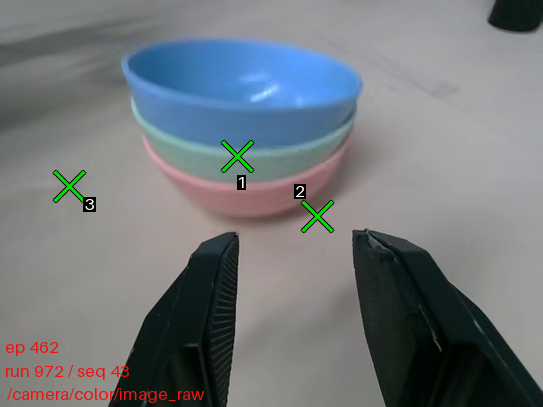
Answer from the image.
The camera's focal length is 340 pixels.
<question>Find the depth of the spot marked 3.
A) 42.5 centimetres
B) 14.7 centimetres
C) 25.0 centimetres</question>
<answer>C</answer>
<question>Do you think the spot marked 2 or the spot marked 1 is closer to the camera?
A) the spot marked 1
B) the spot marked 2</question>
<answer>A</answer>
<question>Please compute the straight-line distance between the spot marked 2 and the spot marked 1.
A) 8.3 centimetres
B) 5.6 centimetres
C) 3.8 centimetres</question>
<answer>A</answer>
